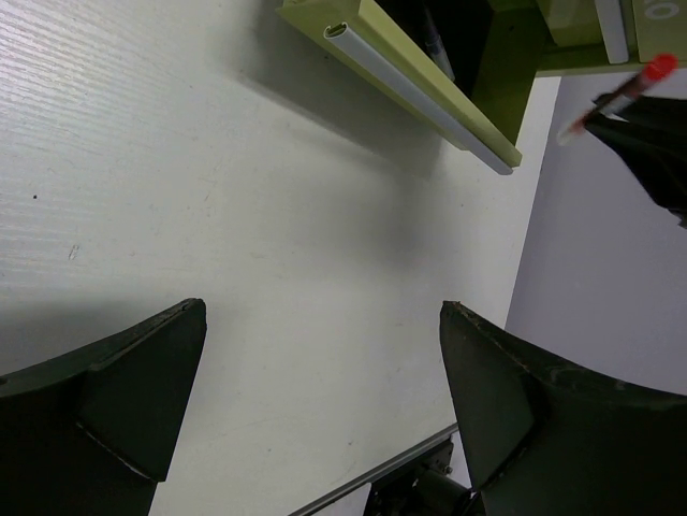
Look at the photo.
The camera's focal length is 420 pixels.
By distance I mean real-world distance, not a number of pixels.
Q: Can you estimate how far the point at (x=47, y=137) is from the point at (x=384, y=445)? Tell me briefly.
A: About 40.8 cm apart.
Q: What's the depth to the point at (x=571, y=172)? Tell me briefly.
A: 67.8 cm from the camera.
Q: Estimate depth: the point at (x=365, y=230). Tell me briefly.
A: 34.1 cm from the camera.
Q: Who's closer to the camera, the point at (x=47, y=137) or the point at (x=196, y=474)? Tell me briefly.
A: The point at (x=47, y=137) is closer.
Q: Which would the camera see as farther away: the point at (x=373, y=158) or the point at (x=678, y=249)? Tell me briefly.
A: The point at (x=678, y=249) is deeper.
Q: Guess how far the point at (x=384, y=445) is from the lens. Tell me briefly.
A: About 44.6 cm.
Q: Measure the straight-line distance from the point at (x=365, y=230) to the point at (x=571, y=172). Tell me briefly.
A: Around 50.7 cm.
